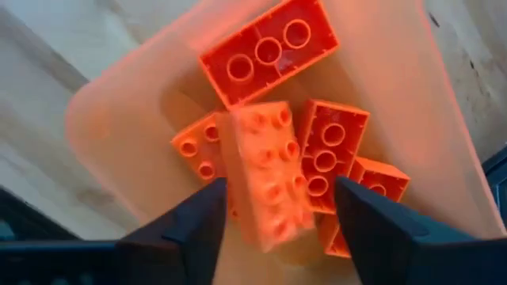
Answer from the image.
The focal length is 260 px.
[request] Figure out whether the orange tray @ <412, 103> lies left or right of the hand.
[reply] Right.
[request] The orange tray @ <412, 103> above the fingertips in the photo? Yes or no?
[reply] Yes.
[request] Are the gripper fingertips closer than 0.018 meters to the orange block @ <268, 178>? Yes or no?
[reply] Yes.
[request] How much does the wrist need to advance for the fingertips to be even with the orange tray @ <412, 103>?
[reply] About 0.067 meters.
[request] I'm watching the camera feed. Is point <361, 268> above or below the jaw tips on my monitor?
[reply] Below.
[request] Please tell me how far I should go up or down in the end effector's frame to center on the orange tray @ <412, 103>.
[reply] Up: 0.022 meters.
